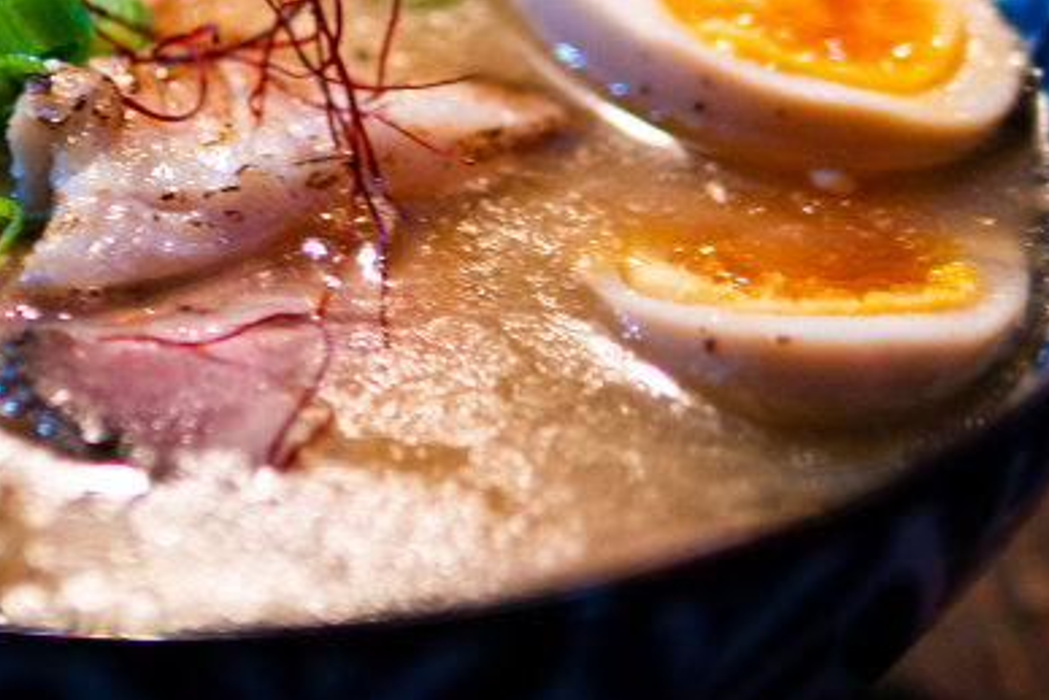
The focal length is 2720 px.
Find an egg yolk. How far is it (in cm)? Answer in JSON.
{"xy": [807, 274], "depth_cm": 26.1}
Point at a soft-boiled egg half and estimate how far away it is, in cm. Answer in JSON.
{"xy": [771, 28], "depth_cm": 28.7}
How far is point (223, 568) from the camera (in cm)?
22.5
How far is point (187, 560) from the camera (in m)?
0.226
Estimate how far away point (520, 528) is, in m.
0.232
